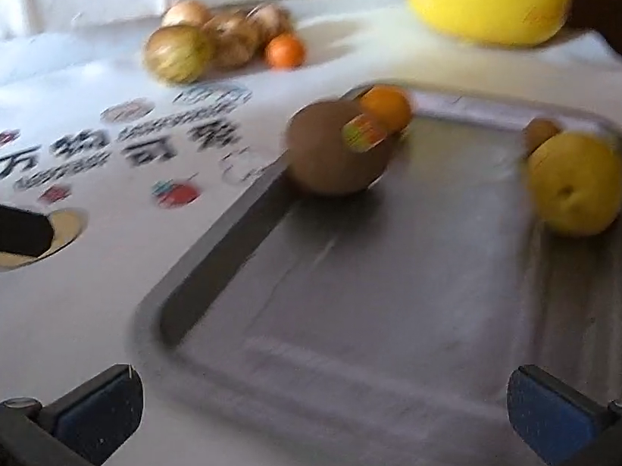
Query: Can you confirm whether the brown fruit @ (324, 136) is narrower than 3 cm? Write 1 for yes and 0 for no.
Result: 0
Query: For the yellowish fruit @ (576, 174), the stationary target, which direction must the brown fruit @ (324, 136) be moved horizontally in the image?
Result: right
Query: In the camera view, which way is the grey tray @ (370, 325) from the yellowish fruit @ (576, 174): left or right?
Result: left
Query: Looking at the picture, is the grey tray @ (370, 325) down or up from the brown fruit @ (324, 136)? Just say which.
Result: down
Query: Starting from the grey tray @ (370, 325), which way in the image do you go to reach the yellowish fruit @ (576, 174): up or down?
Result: up
